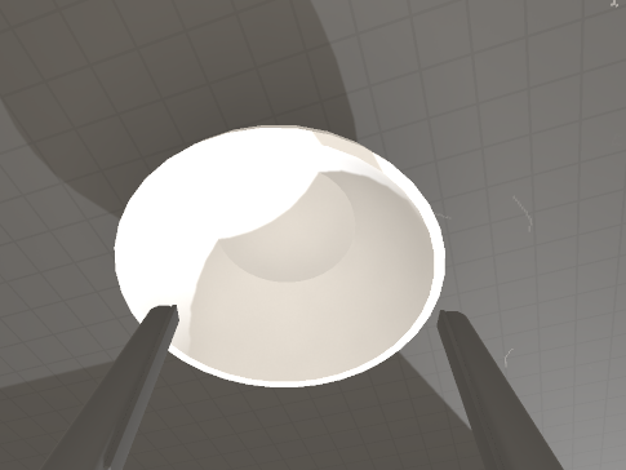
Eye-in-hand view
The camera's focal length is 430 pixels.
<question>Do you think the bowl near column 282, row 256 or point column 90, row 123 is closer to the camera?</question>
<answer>point column 90, row 123</answer>
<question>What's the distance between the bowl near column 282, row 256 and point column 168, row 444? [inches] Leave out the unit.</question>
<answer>5.6</answer>
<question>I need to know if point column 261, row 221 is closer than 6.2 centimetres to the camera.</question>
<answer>No.</answer>
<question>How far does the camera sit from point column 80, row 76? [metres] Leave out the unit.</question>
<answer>0.127</answer>
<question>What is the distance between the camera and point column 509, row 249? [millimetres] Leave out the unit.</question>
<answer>165</answer>
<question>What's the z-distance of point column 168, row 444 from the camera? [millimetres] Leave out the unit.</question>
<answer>233</answer>
